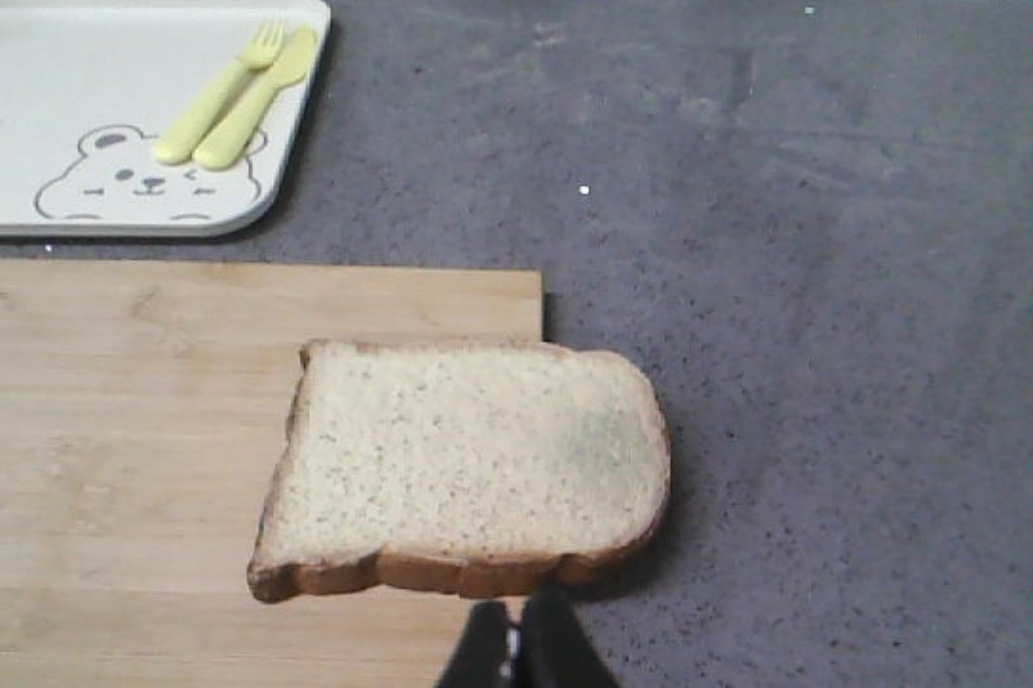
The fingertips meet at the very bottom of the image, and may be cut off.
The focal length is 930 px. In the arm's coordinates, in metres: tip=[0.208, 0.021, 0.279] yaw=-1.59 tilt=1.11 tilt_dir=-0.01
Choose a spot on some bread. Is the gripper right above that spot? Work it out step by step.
Bread: pixel (475, 470)
Where the gripper would land: below the picture
Gap right in the picture ≈ -0.021 m
Gap up in the picture ≈ 0.150 m
Picture right, in the arm's axes = (cos(yaw), sin(yaw)) = (cos(-1.59), sin(-1.59)) = (-0.019, -1.000)
Picture up, in the arm's axes = (-sin(yaw), cos(yaw)) = (1.000, -0.019)
Move = gap right × picture right + gap up × picture up = -0.021 × (-0.019, -1.000) + 0.150 × (1.000, -0.019) = (0.150, 0.018) m
New position = tip + move = (0.208, 0.021) + (0.150, 0.018) = (0.358, 0.039) m
Length of the move = √(0.150² + 0.018²) = 0.151 m
Lined up (within 0.02 m)? 0.151 ≥ 0.02, so no
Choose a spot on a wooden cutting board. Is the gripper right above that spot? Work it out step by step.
Wooden cutting board: pixel (101, 403)
Where the gripper would land: below the picture
Gap right in the picture ≈ -0.170 m
Gap up in the picture ≈ 0.199 m
Picture right, in the arm's axes = (cos(yaw), sin(yaw)) = (cos(-1.59), sin(-1.59)) = (-0.019, -1.000)
Picture up, in the arm's axes = (-sin(yaw), cos(yaw)) = (1.000, -0.019)
Move = gap right × picture right + gap up × picture up = -0.170 × (-0.019, -1.000) + 0.199 × (1.000, -0.019) = (0.202, 0.166) m
New position = tip + move = (0.208, 0.021) + (0.202, 0.166) = (0.410, 0.187) m
Length of the move = √(0.202² + 0.166²) = 0.261 m
Lined up (within 0.02 m)? 0.261 ≥ 0.02, so no
